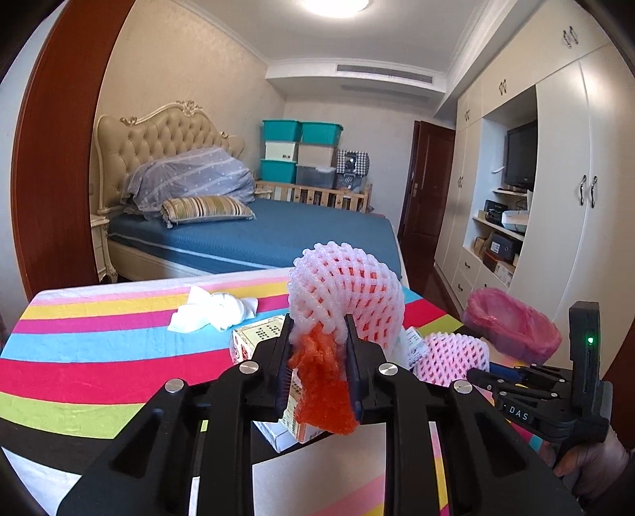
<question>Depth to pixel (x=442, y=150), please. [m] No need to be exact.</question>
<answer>about 3.30 m</answer>
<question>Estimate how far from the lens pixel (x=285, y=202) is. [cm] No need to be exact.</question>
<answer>about 237 cm</answer>
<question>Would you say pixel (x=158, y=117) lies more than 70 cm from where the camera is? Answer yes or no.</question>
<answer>yes</answer>
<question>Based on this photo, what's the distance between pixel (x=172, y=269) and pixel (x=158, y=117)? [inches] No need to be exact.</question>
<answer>about 57 in</answer>
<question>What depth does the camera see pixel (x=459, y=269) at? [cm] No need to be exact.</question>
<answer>about 197 cm</answer>
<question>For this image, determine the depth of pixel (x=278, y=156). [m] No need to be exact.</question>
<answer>about 3.37 m</answer>
